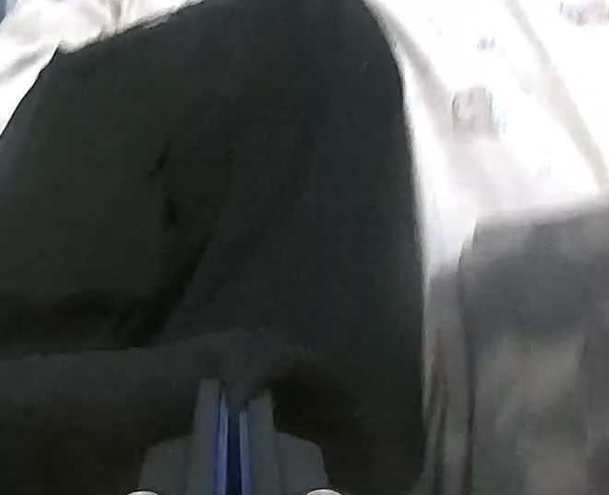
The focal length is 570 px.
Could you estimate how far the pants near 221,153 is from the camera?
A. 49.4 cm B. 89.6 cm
A. 49.4 cm
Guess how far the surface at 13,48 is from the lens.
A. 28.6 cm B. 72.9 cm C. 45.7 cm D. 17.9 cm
B. 72.9 cm
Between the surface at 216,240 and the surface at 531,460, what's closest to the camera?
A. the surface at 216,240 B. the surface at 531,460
B. the surface at 531,460
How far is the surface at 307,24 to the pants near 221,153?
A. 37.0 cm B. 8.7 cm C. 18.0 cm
C. 18.0 cm
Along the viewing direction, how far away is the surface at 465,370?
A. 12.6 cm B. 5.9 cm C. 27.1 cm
C. 27.1 cm
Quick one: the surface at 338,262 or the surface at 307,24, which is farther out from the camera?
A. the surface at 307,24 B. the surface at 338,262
A. the surface at 307,24
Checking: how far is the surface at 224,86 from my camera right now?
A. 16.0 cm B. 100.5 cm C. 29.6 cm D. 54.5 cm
D. 54.5 cm
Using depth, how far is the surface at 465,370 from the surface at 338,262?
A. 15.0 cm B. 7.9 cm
A. 15.0 cm
